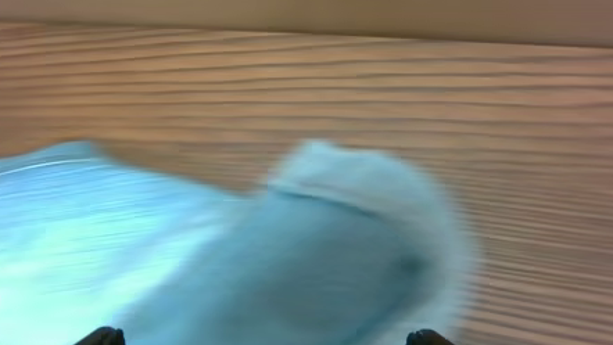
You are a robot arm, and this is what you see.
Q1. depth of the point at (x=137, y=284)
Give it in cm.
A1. roughly 23.3cm

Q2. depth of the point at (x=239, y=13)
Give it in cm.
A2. roughly 27.5cm

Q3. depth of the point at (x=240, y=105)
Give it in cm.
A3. roughly 26.4cm

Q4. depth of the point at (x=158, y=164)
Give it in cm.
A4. roughly 25.4cm

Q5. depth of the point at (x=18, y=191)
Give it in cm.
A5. roughly 25.2cm

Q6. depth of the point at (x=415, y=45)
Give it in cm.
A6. roughly 27.3cm

